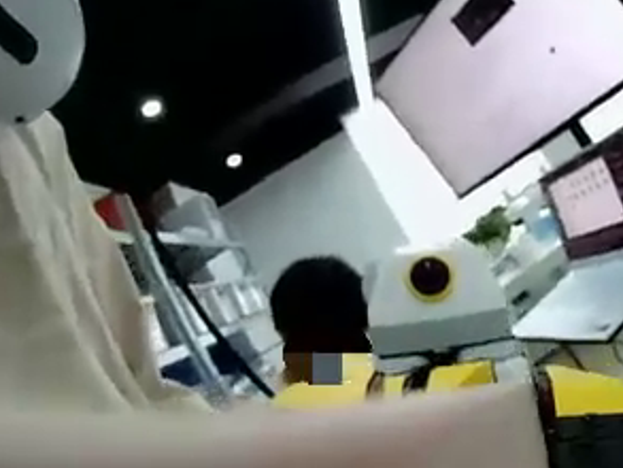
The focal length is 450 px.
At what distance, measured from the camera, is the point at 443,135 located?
0.947 metres

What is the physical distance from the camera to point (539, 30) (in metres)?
0.630

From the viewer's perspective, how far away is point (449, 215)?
4225mm

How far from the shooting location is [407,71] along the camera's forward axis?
0.927 m

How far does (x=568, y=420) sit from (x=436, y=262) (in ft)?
0.568

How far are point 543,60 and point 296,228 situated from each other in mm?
4155

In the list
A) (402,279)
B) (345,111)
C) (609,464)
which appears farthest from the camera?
(345,111)

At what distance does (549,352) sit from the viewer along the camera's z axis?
98.11 inches

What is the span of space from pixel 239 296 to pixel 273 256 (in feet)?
6.669

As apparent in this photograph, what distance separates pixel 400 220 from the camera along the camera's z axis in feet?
14.490

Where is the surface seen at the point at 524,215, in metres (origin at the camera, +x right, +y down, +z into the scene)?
(1.294, -0.092, 2.546)

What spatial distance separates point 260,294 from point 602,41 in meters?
2.846

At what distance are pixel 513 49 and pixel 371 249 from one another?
3.864m

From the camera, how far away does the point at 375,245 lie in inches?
177.35

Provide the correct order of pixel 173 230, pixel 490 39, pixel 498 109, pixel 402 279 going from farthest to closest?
pixel 173 230, pixel 498 109, pixel 490 39, pixel 402 279

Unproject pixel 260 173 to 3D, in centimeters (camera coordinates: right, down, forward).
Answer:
(-57.3, -64.0, 493.5)

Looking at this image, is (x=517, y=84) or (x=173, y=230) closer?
(x=517, y=84)

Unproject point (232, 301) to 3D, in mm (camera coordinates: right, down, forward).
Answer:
(-483, 400, 2662)

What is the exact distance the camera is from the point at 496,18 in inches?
26.87

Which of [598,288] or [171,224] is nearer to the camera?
[598,288]

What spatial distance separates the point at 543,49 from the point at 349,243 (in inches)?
156.01

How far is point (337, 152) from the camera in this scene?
185.05 inches

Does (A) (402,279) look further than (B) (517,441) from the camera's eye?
Yes
